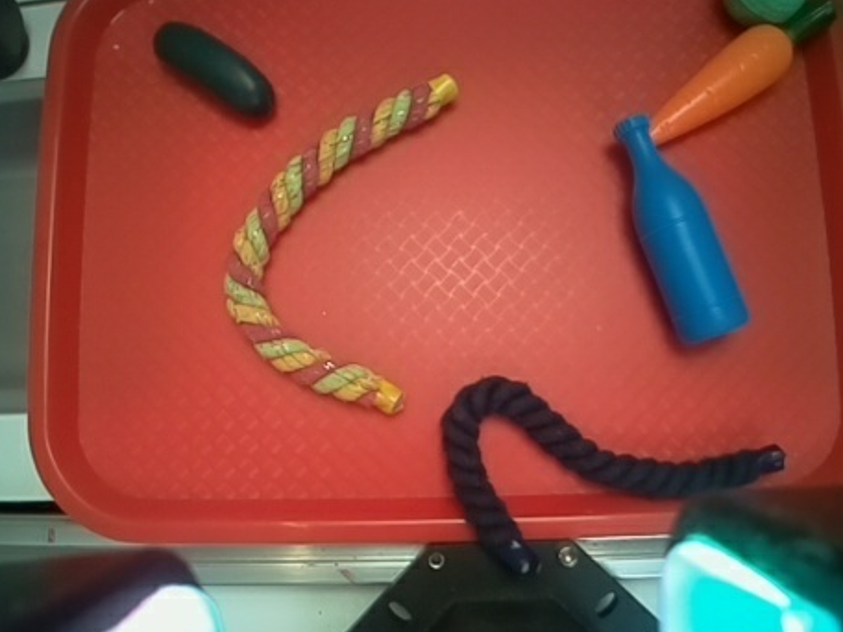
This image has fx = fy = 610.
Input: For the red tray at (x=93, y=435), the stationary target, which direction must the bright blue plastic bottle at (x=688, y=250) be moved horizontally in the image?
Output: left
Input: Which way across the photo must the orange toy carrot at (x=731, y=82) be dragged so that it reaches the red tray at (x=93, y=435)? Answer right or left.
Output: left
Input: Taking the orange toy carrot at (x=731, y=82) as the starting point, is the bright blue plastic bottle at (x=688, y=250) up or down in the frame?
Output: down
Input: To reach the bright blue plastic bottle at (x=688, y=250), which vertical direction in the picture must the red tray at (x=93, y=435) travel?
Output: up
